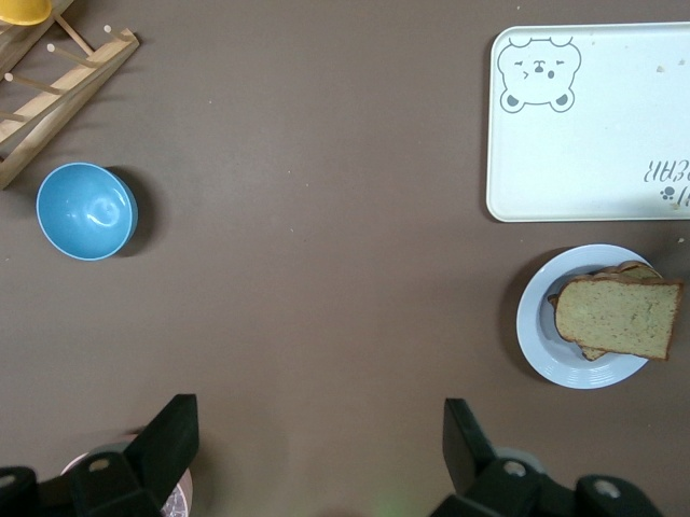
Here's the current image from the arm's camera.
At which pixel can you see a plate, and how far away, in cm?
(x=539, y=335), 62.3cm
